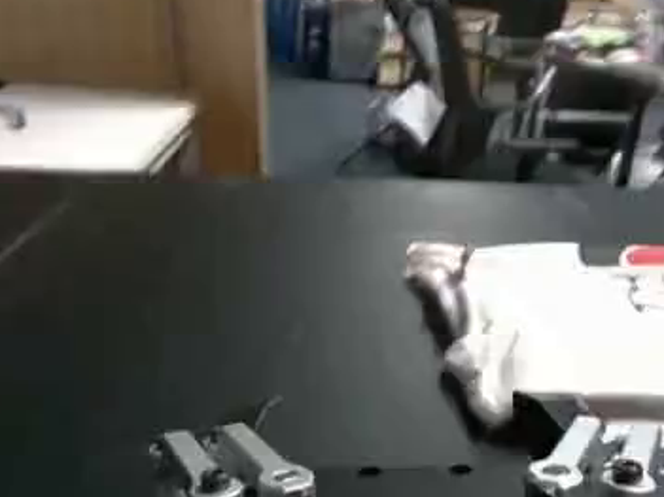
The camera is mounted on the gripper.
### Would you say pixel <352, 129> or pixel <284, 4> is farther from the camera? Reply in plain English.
It's pixel <284, 4>.

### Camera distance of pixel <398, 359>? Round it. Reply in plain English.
Somewhere near 16in.

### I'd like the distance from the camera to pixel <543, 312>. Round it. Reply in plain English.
Roughly 17in from the viewpoint.

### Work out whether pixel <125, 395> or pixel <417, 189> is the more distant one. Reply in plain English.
Pixel <417, 189> is the more distant one.

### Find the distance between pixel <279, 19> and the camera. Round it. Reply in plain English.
264in or so.

